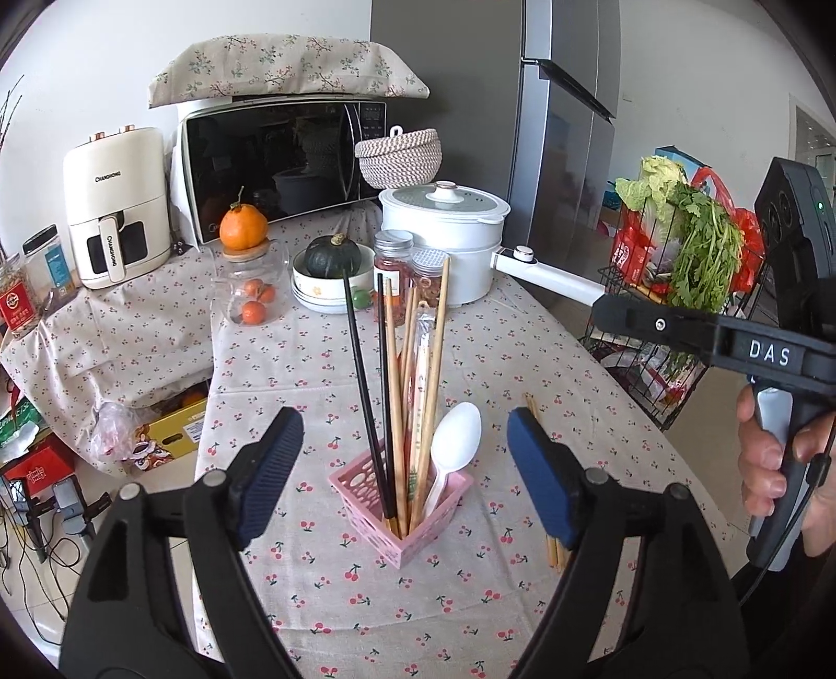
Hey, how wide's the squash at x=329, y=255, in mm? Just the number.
99
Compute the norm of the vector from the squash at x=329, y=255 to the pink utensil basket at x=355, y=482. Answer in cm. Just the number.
37.7
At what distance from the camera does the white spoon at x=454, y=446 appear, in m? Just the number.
0.210
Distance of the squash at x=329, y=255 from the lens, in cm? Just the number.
50.9
